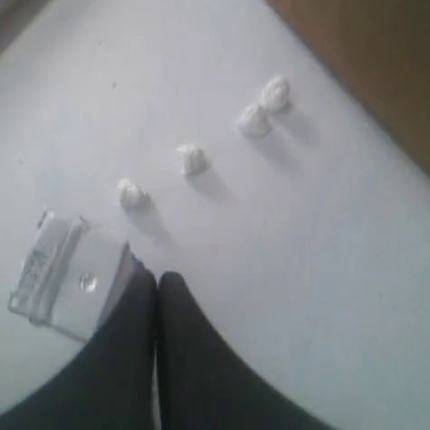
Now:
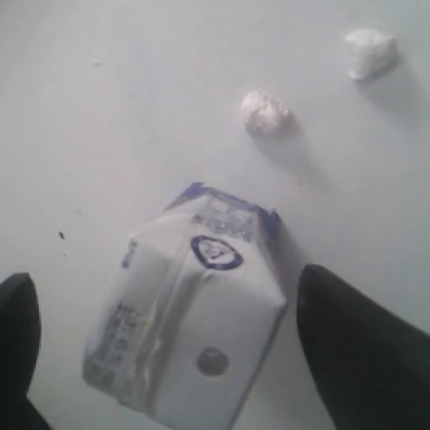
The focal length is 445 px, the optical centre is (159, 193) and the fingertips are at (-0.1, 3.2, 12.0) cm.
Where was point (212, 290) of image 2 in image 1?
[88, 237]
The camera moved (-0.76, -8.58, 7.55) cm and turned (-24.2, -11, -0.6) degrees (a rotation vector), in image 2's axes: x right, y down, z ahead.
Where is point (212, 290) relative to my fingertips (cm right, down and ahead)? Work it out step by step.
Same point in image 1: (88, 237)
Lens distortion: small
Corrected for the turn = (88, 237) rotated by (24.2, 11, 0.6) degrees = (175, 43)
Disparity in y = 43 - 290 = -247 px
Pixels from centre = 43 - 193 = -150 px
Depth = (focal length · move down - pixels from centre · move ahead) / disparity = (445 · (-8.58) - (-150) · 7.55) / (-247) = (-3818.1 - (-1132.5)) / (-247) = -2685.6 / (-247) = 10.9 cm
Right of the camera = (x - centre x) · depth / focal length = (212 - 159) · 10.9 / 445 = 1.3 cm
Down from the camera = (y - centre y) · depth / focal length = (290 - 193) · 10.9 / 445 = 2.4 cm
From the fingertips = (right, down, depth) - fingertips = (1.3, 2.4, 10.9) - (-0.1, 3.2, 12.0) = (1.4, -0.8, -1.1) cm
Between the fingers? maybe
